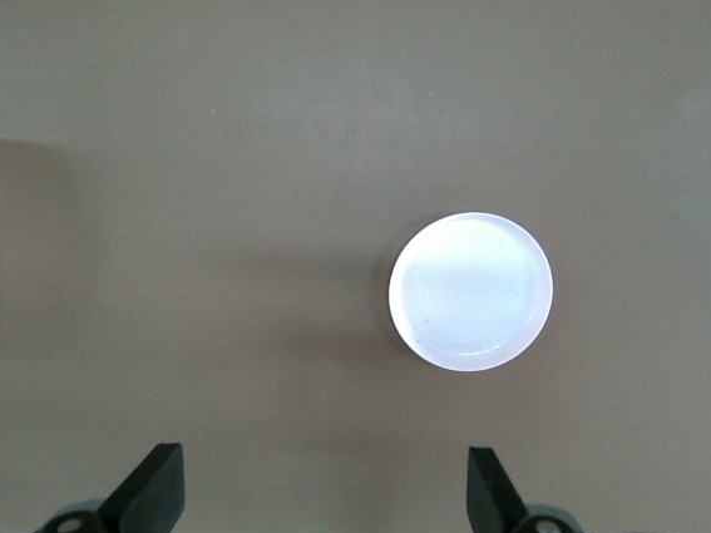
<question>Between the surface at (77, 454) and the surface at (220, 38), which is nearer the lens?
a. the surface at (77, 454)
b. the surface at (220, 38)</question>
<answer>b</answer>
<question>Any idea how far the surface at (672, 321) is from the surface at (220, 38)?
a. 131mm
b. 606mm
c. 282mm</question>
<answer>b</answer>
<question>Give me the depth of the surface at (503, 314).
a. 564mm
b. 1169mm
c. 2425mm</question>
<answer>a</answer>
